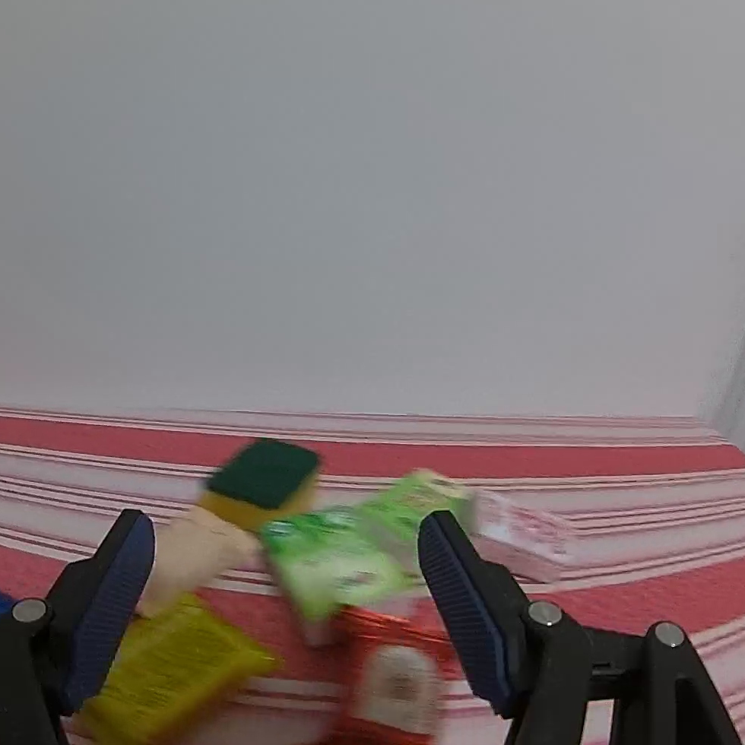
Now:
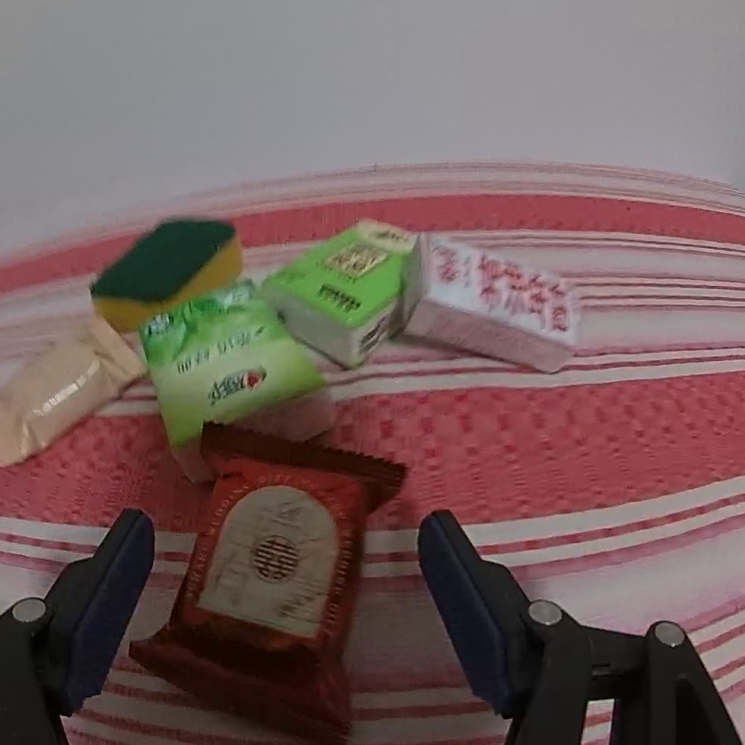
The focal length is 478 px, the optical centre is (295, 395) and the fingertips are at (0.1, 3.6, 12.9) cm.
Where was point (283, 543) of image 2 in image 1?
[403, 678]
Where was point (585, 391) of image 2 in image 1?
[572, 594]
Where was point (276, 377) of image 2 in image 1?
[381, 579]
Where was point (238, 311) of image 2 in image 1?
[343, 528]
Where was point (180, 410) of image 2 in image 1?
[312, 594]
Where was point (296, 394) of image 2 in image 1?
[396, 591]
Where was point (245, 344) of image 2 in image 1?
[355, 553]
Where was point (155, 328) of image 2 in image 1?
[276, 530]
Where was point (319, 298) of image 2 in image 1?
[398, 525]
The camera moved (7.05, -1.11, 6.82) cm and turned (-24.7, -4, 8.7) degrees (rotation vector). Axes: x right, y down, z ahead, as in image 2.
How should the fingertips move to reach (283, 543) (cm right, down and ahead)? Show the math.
Same point in image 1: (403, 678)
Lens distortion: too large to triangulate
Estimated depth ≈ 12.3 cm
Right of the camera ≈ -0.3 cm
Down from the camera ≈ 4.0 cm
Offset = (right, down, depth) - fingertips = (-0.3, 4.0, 12.3) - (0.1, 3.6, 12.9) = (-0.4, 0.4, -0.6) cm
Between the fingers? yes
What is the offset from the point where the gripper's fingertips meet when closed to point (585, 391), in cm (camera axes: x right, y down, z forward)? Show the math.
Same point in image 1: (572, 594)
Lens distortion: too large to triangulate
Estimated depth ≈ 17.2 cm
Right of the camera ≈ 12.0 cm
Down from the camera ≈ -0.2 cm
Offset = (right, down, depth) - fingertips = (12.0, -0.2, 17.2) - (0.1, 3.6, 12.9) = (11.9, -3.8, 4.3) cm
Between the fingers? no
